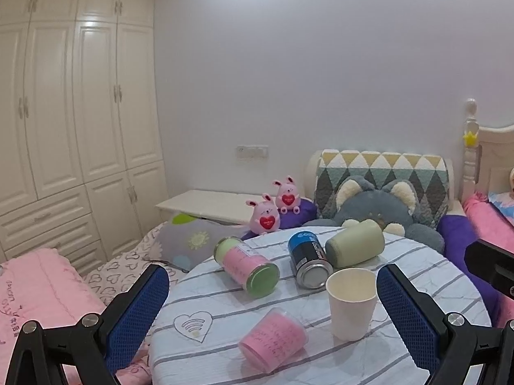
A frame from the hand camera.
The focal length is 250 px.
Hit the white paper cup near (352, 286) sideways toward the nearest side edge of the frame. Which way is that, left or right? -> Right
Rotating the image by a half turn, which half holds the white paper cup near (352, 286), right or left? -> Left
